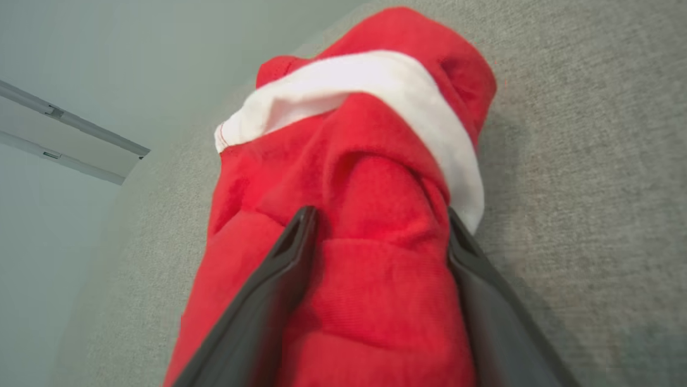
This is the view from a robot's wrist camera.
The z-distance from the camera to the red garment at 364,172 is 0.09 metres.
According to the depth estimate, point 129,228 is 0.36 metres from the camera.
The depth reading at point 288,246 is 0.09 metres.
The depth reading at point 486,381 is 0.06 metres.
